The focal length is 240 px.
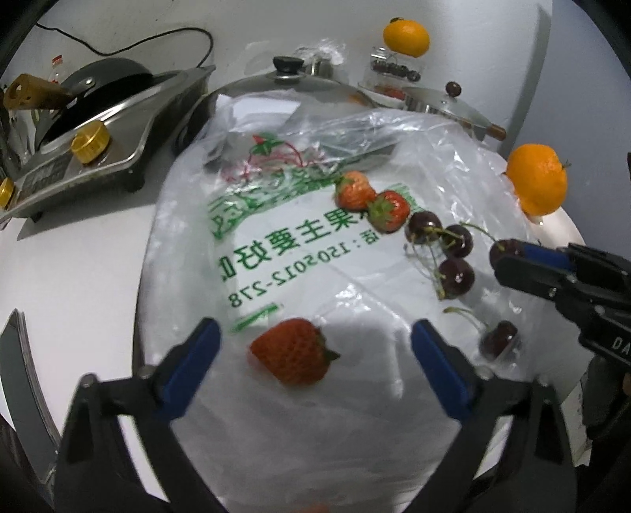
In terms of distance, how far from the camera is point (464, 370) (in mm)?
66

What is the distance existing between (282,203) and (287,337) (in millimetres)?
128

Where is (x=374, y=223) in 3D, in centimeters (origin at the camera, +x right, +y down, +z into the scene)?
(4.8, -2.5, 18.5)

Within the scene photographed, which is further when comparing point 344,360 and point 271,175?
point 271,175

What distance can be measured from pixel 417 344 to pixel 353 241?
9.9cm

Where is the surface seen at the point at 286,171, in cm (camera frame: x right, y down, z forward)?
(-2.3, -7.2, 19.8)

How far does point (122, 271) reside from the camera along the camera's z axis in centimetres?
14.7

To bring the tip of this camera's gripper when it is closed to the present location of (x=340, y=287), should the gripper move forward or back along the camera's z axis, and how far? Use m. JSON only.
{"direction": "forward", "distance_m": 0.025}

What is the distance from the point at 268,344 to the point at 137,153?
0.174 meters

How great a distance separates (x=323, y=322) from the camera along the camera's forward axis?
0.456 ft

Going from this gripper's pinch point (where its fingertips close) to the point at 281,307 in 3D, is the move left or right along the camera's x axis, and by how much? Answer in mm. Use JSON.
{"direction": "left", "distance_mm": 19}

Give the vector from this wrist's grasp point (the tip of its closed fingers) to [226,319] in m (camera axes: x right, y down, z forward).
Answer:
(-0.052, 0.004, 0.004)

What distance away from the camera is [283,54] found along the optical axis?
0.415m

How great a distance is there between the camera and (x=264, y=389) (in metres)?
0.111

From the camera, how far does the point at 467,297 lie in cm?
15.6

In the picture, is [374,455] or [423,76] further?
[423,76]

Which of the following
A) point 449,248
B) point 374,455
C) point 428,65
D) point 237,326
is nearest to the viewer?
point 374,455

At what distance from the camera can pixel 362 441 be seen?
0.096 m

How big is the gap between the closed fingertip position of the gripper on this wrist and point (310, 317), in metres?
0.011

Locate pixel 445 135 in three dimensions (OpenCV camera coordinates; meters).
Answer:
(0.117, -0.107, 0.174)

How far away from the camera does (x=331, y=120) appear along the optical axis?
7.11 inches

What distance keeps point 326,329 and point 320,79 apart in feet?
1.071

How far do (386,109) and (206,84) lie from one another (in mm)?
493

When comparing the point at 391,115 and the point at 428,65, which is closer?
the point at 391,115

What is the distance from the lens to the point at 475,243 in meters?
0.177

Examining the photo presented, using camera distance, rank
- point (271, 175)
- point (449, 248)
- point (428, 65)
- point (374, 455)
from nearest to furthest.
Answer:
1. point (374, 455)
2. point (449, 248)
3. point (271, 175)
4. point (428, 65)

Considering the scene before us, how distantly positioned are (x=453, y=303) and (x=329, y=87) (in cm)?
29.1
